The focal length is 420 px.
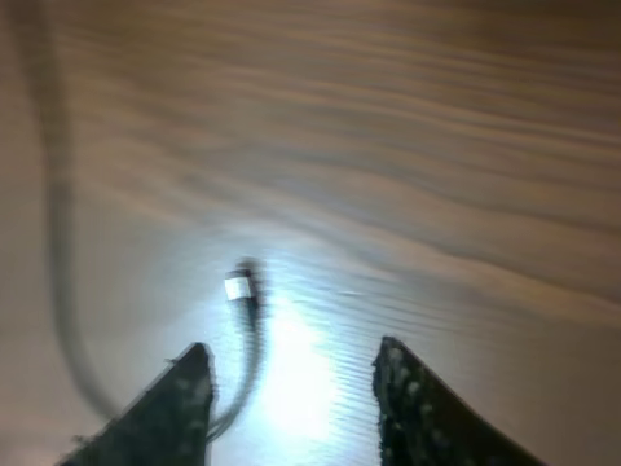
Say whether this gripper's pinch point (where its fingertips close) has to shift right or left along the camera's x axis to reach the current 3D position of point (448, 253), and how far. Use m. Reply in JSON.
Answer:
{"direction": "right", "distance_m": 0.074}

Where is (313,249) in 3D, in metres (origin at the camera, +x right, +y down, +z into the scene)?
(0.001, 0.008, 0.223)

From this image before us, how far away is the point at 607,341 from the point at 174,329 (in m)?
0.230

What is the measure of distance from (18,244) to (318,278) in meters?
0.199

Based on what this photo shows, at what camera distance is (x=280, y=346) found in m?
0.243

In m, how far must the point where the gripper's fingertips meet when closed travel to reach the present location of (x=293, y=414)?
0.176

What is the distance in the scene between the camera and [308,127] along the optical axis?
207 mm

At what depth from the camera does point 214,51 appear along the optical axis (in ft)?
0.676

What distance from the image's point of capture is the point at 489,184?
0.199 meters

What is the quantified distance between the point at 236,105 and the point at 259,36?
0.034m

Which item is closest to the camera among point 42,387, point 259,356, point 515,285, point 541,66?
point 541,66

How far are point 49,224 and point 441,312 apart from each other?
237 mm

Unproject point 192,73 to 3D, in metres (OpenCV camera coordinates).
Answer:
(-0.061, -0.082, 0.211)

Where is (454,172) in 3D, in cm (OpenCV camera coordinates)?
(6.7, -2.8, 20.0)

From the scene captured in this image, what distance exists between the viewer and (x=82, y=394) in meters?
0.284

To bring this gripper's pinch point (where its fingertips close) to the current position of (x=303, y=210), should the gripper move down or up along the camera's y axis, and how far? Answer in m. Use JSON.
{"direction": "up", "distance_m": 0.046}

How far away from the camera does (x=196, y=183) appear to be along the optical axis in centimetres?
22.6

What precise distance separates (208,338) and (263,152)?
0.385 ft

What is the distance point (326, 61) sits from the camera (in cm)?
19.8

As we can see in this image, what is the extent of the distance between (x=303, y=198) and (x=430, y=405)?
0.521 feet

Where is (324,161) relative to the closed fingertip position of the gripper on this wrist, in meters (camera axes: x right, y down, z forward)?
(0.013, -0.070, 0.115)

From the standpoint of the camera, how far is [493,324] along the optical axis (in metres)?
0.216

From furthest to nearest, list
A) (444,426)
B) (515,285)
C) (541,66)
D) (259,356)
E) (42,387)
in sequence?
(42,387)
(259,356)
(515,285)
(541,66)
(444,426)

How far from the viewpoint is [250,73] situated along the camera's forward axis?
0.206 metres

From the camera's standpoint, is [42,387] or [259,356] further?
[42,387]

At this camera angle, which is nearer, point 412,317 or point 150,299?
point 412,317

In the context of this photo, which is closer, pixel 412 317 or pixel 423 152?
pixel 423 152
